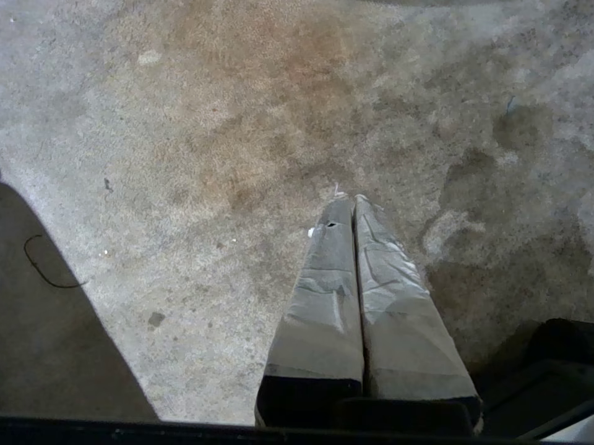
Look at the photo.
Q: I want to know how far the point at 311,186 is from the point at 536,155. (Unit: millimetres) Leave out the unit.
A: 293
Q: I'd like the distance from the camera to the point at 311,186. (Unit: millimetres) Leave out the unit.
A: 520
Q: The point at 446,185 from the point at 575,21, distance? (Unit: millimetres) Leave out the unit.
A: 252
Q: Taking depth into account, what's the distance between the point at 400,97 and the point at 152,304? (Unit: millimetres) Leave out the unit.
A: 427
